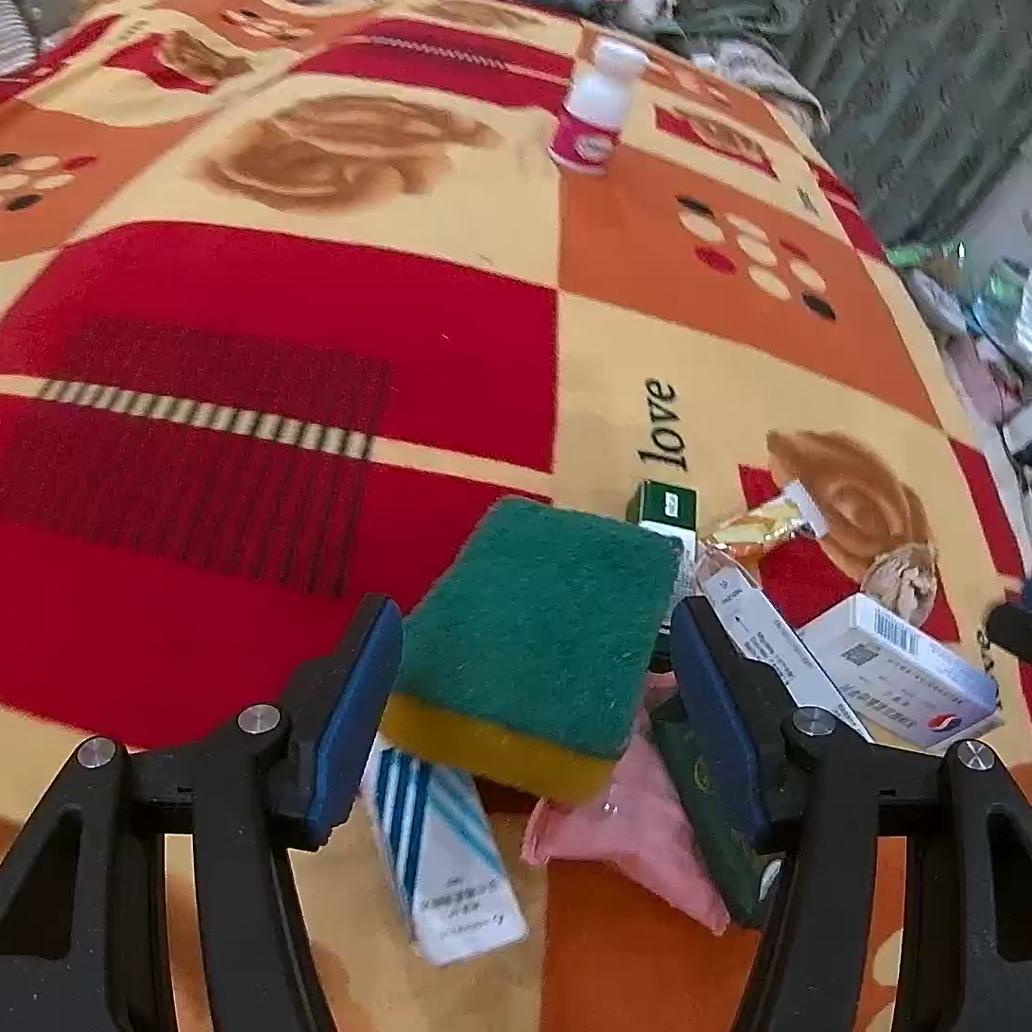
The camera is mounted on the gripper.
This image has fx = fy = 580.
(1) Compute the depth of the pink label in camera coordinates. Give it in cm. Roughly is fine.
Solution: 39
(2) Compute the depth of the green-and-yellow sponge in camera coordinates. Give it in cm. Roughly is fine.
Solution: 14
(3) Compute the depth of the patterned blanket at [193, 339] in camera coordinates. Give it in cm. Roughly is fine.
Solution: 22
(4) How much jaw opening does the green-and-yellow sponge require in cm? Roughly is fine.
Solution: 6
